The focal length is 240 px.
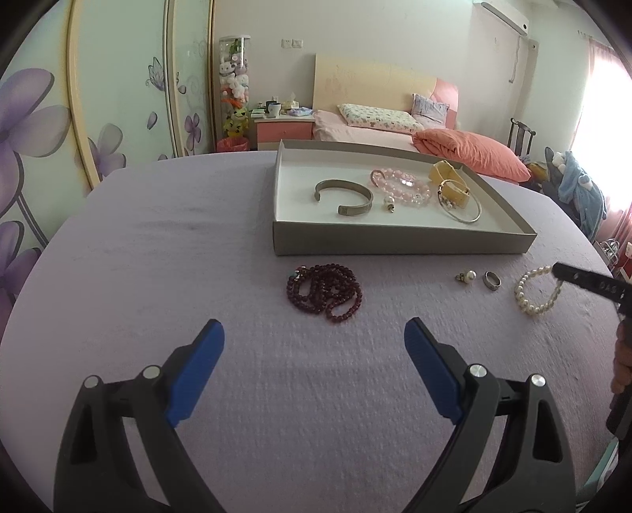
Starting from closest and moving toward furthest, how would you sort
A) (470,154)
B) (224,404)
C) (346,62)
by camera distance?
1. (224,404)
2. (470,154)
3. (346,62)

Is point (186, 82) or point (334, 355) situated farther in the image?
point (186, 82)

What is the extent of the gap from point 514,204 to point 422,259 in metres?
0.349

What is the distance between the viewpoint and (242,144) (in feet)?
5.759

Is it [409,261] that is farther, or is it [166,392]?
[409,261]

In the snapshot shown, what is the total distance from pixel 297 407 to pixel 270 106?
2026 mm

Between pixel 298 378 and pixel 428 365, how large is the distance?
0.258 ft

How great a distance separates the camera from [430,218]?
263 millimetres

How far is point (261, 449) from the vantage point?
0.098 meters

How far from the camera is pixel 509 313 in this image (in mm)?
171

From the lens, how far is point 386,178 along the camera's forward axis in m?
0.319

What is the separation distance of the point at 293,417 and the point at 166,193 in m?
0.293

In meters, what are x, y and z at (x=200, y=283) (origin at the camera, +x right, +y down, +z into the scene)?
(-0.089, 0.020, 0.174)

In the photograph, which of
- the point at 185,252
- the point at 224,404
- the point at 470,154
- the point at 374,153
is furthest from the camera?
the point at 470,154

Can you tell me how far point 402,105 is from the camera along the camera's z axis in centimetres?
185.6

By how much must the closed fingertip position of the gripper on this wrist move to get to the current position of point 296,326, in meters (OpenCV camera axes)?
(-0.012, 0.011, 0.026)

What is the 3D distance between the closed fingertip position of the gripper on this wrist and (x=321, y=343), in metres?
0.028

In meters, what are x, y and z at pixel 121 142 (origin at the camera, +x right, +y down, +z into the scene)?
(-0.755, -0.452, 0.640)

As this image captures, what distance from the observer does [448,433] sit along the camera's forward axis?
104mm

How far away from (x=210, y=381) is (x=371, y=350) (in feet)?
0.340

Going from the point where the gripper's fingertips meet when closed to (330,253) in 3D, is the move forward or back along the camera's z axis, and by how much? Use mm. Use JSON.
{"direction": "forward", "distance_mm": 72}

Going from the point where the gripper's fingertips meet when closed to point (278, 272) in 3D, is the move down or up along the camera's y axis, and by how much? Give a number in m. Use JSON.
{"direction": "up", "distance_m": 0.023}

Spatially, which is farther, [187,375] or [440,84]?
[440,84]

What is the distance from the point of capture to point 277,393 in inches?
4.85

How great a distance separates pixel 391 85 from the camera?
67.70 inches

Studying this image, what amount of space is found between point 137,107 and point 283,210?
41.44 inches

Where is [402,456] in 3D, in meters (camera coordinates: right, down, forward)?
(0.050, 0.113, 0.097)
